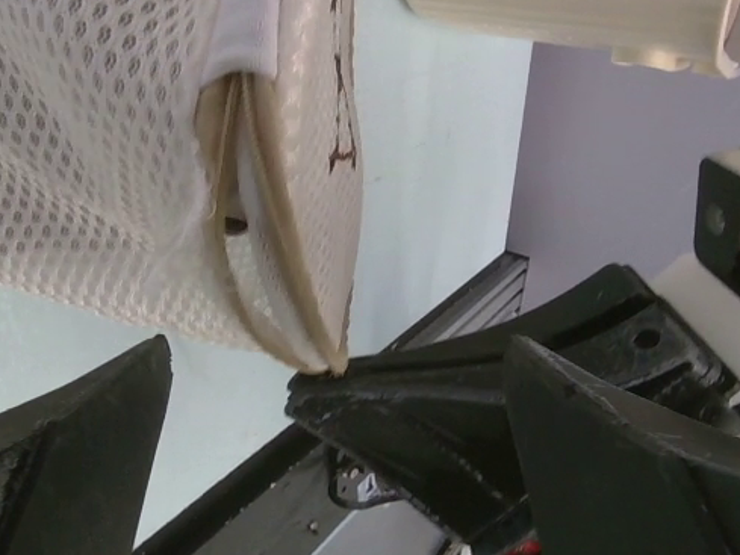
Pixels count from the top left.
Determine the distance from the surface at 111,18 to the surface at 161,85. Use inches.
About 0.5 inches apart.

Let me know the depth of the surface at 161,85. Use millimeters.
About 96 millimeters from the camera.

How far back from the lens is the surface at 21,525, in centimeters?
It's 7.7 centimeters away.

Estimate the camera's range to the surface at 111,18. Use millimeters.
The surface at 111,18 sits about 95 millimeters away.

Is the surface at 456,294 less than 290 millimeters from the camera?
No.

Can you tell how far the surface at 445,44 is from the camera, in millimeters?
About 454 millimeters from the camera.

